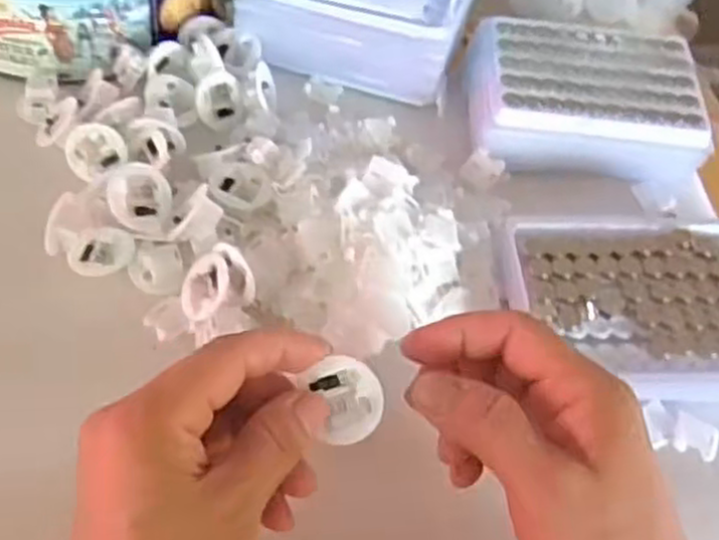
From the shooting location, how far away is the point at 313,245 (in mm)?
392

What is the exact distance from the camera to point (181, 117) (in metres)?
0.445

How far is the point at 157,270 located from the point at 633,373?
23.5cm

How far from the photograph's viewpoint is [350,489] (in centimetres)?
46.4

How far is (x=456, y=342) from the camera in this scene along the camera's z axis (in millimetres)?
292

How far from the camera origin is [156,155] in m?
0.420

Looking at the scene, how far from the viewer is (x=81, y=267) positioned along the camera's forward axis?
38.5 centimetres

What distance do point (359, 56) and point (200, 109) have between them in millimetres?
103

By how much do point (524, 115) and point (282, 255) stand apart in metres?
0.161

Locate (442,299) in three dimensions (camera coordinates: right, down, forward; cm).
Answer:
(4.1, 1.5, 39.4)

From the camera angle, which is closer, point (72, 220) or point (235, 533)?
point (235, 533)

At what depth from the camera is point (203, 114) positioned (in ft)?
1.472

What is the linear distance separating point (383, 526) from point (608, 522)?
0.755 ft

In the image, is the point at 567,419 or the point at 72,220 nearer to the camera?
the point at 567,419

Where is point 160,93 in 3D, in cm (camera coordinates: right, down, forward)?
(-11.4, -10.1, 44.5)

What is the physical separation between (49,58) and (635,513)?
394mm

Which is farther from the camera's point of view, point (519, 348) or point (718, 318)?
point (718, 318)

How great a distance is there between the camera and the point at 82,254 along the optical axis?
37.6cm

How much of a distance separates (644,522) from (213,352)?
0.483 feet

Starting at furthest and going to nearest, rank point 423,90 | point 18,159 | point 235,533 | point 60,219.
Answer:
point 423,90, point 18,159, point 60,219, point 235,533

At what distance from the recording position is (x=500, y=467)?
0.262 meters

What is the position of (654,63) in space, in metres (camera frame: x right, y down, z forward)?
(0.174, -0.122, 0.485)

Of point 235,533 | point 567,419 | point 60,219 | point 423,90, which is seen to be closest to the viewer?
point 235,533
